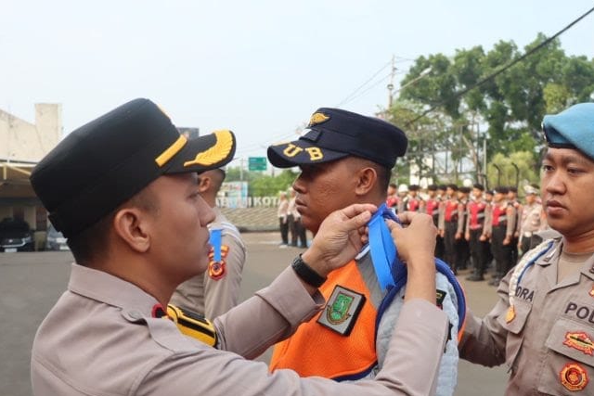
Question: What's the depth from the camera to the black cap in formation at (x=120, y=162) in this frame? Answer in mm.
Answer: 1174 mm

